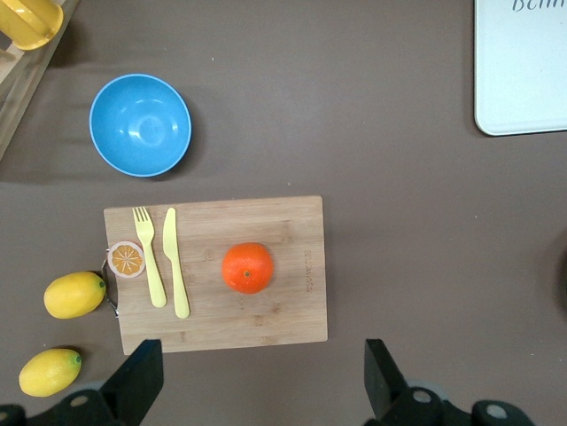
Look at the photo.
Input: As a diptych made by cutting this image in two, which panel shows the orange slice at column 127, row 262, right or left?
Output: left
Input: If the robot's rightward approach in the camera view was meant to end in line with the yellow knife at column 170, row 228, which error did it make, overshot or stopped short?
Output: overshot
